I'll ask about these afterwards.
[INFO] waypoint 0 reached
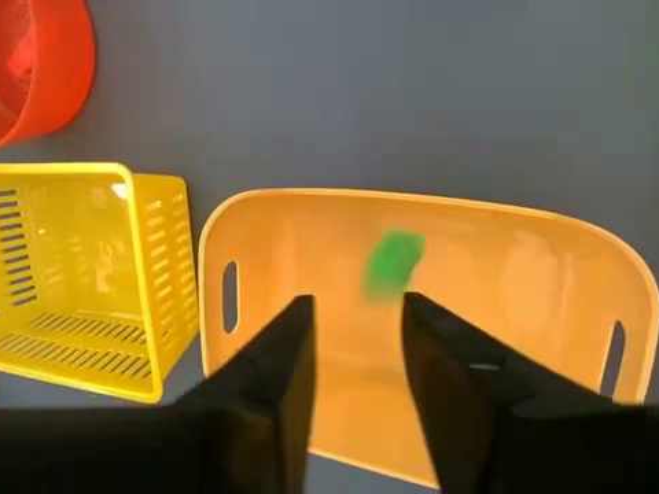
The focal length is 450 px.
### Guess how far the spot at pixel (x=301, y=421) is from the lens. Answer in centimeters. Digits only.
8

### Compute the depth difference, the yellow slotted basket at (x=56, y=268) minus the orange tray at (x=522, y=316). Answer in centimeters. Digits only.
8

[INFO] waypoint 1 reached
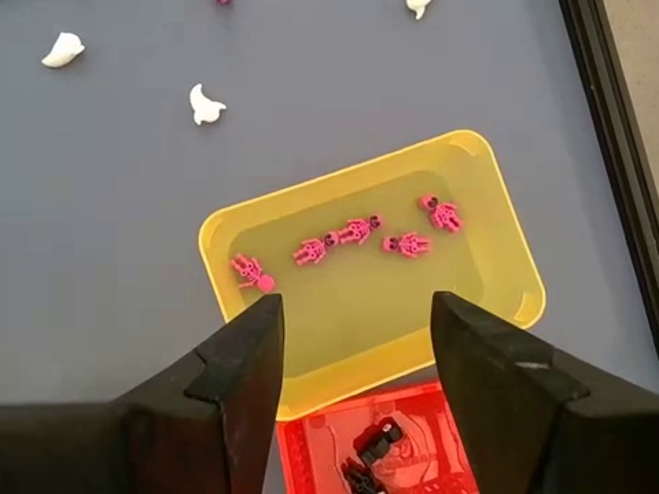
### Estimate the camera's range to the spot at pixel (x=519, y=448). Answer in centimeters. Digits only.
7

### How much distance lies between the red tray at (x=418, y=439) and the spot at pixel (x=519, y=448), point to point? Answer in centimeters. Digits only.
27

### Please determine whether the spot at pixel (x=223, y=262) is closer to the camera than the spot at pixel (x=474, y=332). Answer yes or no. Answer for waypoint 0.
no

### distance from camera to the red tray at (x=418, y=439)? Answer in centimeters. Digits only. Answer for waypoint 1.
32

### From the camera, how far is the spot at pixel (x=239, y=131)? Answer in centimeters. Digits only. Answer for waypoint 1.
33

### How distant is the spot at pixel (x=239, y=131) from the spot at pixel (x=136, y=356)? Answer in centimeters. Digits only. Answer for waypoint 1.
18

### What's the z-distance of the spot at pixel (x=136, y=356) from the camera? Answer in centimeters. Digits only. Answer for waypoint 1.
31

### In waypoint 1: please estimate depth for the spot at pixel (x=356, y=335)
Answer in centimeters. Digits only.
32

